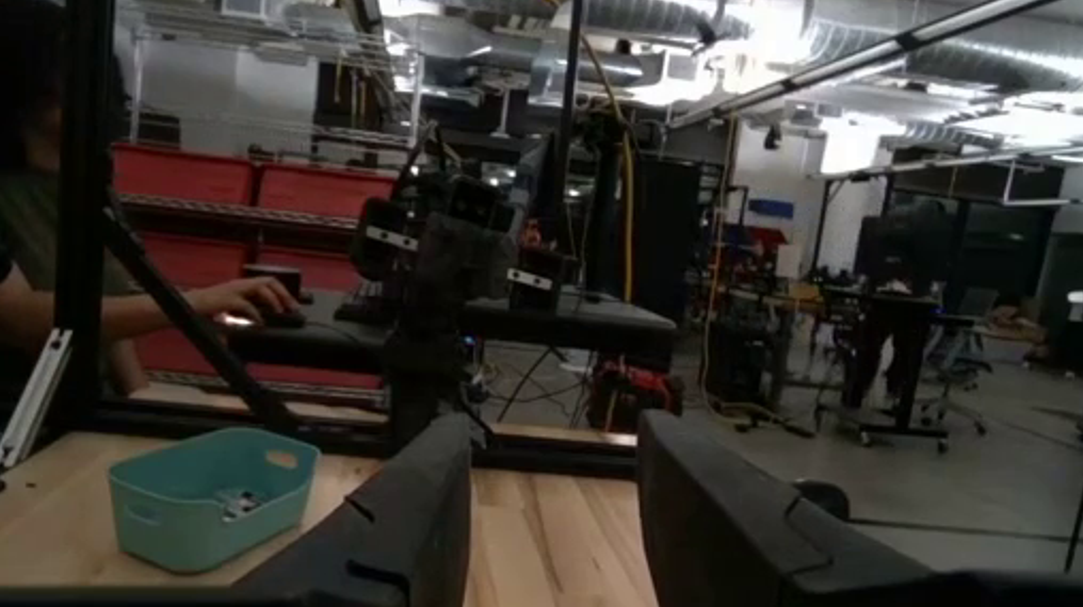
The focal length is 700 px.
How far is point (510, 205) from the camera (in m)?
0.634
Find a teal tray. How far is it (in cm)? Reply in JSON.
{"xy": [186, 516], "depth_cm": 46.3}
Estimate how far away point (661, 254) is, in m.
3.322
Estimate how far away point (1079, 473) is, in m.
3.948
